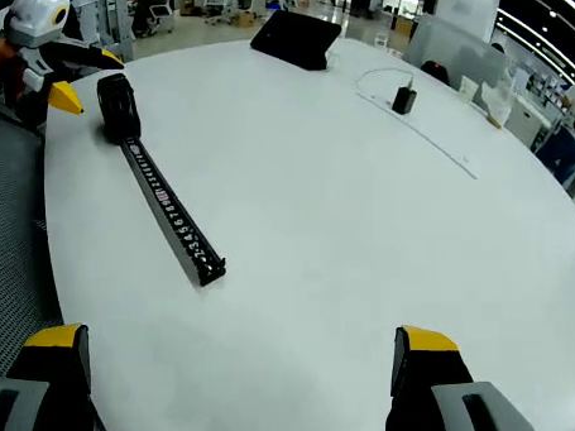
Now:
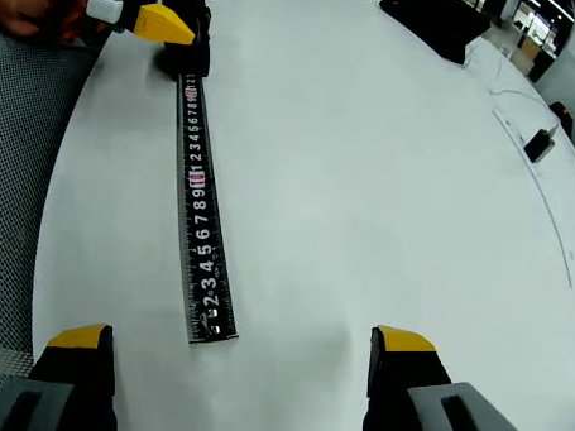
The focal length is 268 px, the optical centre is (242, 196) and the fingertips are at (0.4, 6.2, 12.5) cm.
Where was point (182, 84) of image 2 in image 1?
[126, 145]
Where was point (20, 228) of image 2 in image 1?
[32, 280]
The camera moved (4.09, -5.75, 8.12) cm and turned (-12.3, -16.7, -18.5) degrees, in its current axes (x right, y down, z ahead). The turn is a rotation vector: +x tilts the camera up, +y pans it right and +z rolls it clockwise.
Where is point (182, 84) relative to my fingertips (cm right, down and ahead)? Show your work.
Match in image 1: (126, 145)
Lens distortion: too large to triangulate
Depth by eye ≈ 23.5 cm
Right of the camera ≈ -5.7 cm
Down from the camera ≈ -10.8 cm
Offset = (right, down, depth) - fingertips = (-5.7, -10.8, 23.5) - (0.4, 6.2, 12.5) = (-6.1, -17.0, 11.0) cm
Between the fingers? no
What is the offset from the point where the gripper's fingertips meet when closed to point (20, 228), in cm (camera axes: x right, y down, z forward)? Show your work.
Match in image 1: (32, 280)
Lens distortion: significant, but it mostly cancels in the depth
With the camera's turn undone = (32, 280) rotated by (12.3, 16.7, 18.5) degrees = (135, 166)
Parallax in x = 135 - 20 = 115 px
Pixels from centre = 135 - 242 = -107 px
Depth = (focal length · move right - pixels from centre · move ahead) / parallax = (268 · 4.09 - (-107) · 8.12) / 115 = (1096.12 - (-868.84)) / 115 = 1964.96 / 115 = 17.1 cm
Right of the camera ≈ -19.0 cm
Down from the camera ≈ 2.7 cm
Offset = (right, down, depth) - fingertips = (-19.0, 2.7, 17.1) - (0.4, 6.2, 12.5) = (-19.4, -3.5, 4.6) cm
Between the fingers? no
